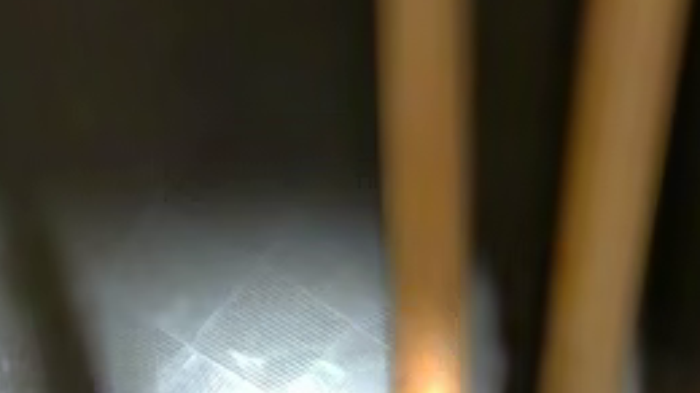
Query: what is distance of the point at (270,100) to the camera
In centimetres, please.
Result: It's 8 centimetres away.
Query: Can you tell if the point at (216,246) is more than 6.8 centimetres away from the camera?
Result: Yes
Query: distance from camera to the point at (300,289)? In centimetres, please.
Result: Close to 9 centimetres.
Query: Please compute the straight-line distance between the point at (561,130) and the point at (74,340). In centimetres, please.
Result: About 5 centimetres apart.
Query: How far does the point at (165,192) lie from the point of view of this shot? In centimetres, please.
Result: About 9 centimetres from the camera.
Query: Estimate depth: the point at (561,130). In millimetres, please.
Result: 87 millimetres, roughly.
